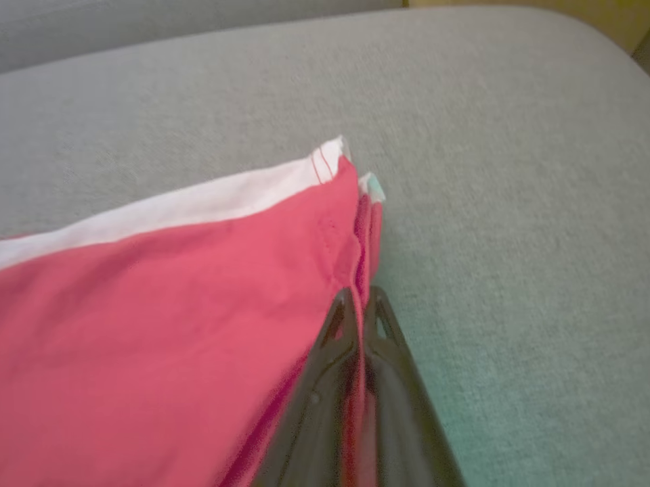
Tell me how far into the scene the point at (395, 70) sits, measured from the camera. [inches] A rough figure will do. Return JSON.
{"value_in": 9}

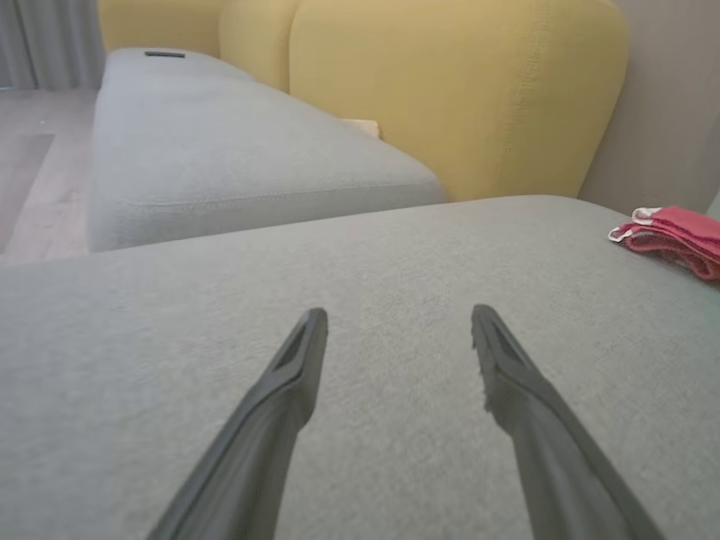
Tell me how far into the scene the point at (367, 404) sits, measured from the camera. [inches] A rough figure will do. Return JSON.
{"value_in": 7}

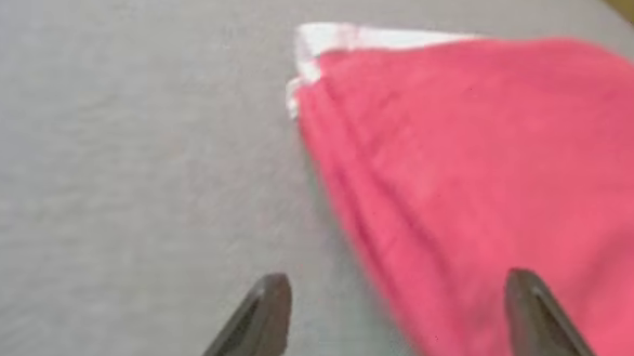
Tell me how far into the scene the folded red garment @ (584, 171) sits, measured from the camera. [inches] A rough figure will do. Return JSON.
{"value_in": 6}

